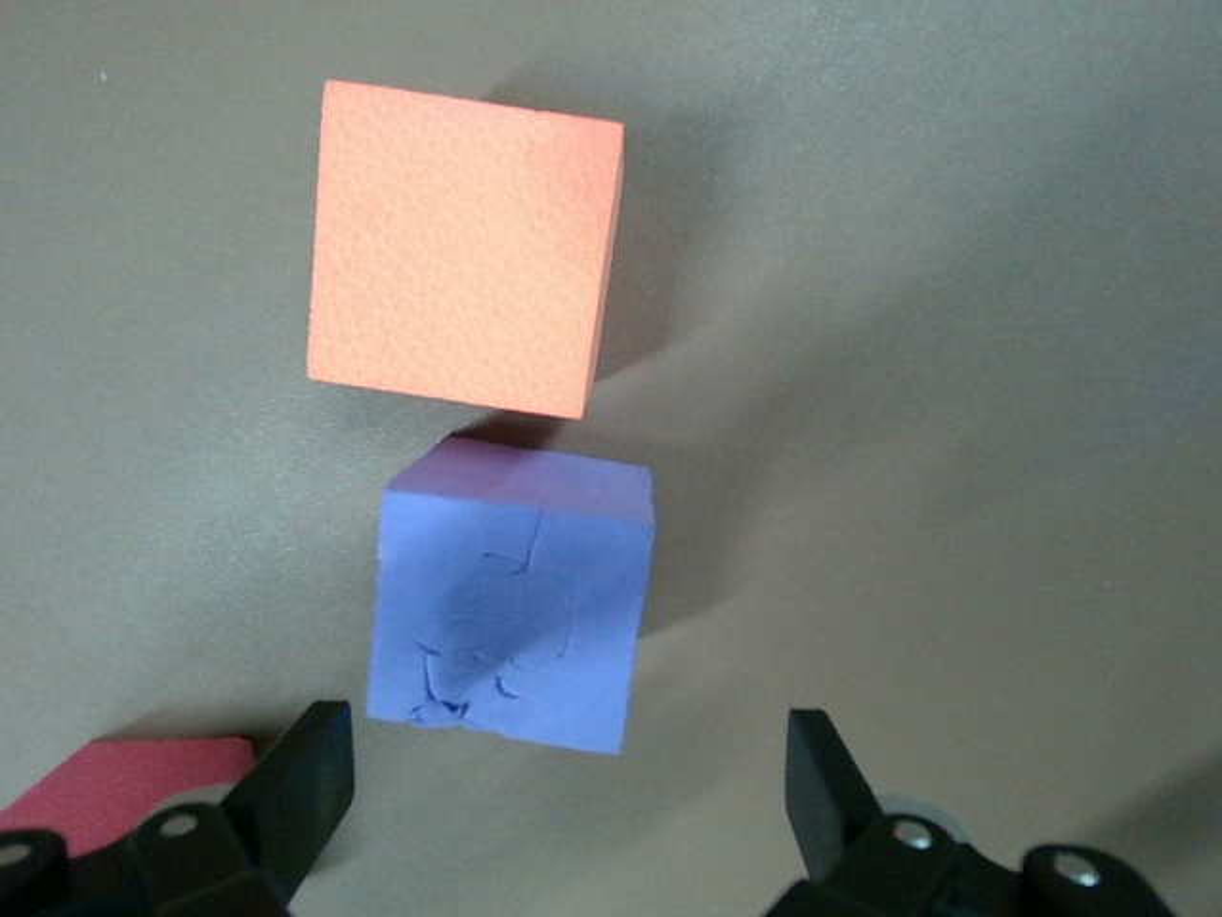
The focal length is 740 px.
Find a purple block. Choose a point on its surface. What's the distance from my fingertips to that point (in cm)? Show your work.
Where the fingertips would meet: pixel (570, 746), depth: about 16.4 cm
Purple block: pixel (516, 553), depth: about 16.7 cm
Ahead = object depth - fingertip depth = 16.7 - 16.4 = 0.3 cm
Right of the fingertips: about -1.2 cm
Down from the fingertips: about -4.3 cm
Straight-line distance = sqrt(ahead^2 + right^2 + down^2) = sqrt(0.3^2 + (-1.2)^2 + (-4.3)^2) = 4.5 cm
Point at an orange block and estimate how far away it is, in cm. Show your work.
Location: (464, 230)
Opposite edges: (436, 397), (478, 102)
Apparent span = sqrt((478 - 436)^2 + (397 - 102)^2) = 298 px
True span: about 5.9 cm
Distance = focal length * true span / apparent span = 740 * 5.9 / 298 = 14.7 cm
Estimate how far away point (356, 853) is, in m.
0.257
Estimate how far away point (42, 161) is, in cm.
20.8
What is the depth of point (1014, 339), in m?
0.210
